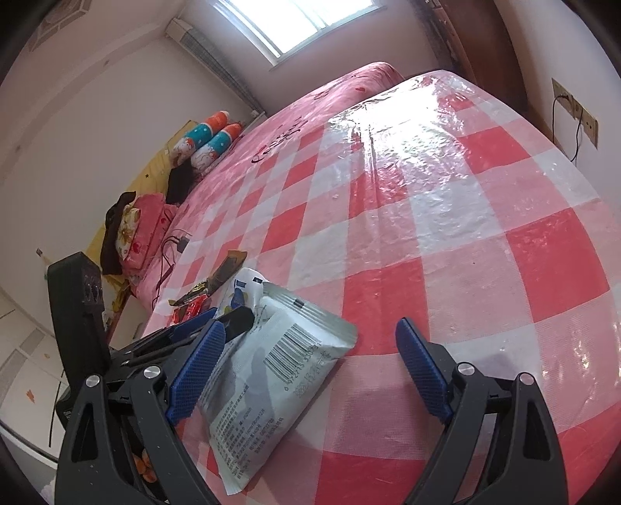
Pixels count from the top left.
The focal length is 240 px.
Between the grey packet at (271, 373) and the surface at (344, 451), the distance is 6 cm.
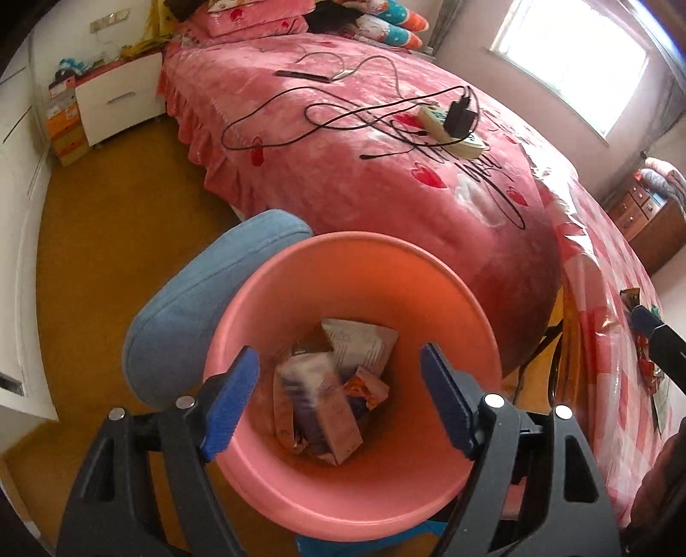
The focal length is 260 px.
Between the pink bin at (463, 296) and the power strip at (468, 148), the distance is 37 cm.
